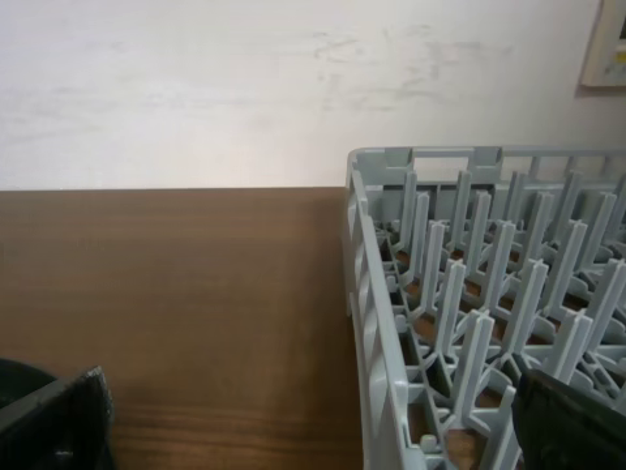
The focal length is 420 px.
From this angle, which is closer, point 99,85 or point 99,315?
point 99,315

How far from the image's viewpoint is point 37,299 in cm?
40.6

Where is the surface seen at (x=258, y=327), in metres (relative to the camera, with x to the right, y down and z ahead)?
(-0.047, 0.080, 0.367)

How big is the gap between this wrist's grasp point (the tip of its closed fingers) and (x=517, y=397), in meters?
0.047

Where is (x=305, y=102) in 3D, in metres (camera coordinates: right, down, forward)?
(-0.010, -0.178, 0.568)

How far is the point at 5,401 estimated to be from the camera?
11.52 inches

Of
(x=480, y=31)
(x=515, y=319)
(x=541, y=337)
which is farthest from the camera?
(x=480, y=31)

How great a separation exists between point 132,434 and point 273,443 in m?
0.094

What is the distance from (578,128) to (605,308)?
0.390 metres

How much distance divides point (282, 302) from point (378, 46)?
34.9 cm

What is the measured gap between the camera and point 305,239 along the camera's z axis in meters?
0.498

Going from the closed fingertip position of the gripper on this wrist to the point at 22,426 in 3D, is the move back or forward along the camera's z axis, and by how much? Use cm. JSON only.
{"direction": "back", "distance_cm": 2.7}

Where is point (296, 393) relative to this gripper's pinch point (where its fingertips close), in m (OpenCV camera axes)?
(-0.011, 0.080, 0.210)

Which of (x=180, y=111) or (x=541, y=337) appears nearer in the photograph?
(x=541, y=337)

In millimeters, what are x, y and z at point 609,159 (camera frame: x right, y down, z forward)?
(315, -80, 447)

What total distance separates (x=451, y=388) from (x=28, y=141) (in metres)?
0.643

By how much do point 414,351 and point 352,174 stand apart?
0.162 metres

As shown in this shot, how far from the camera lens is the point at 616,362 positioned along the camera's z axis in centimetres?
30.1

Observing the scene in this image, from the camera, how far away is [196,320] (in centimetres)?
37.5

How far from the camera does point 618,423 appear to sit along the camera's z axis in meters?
0.068

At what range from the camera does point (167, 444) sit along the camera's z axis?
0.887 feet

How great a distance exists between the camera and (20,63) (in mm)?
550

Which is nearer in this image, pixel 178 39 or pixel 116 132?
pixel 178 39

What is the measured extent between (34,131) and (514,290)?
2.122 ft

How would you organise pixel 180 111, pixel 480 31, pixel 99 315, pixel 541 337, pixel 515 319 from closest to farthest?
pixel 515 319 < pixel 541 337 < pixel 99 315 < pixel 480 31 < pixel 180 111

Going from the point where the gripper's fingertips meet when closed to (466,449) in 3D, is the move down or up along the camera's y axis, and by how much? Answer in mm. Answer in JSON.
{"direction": "down", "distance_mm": 92}

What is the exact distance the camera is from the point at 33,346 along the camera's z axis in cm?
34.9
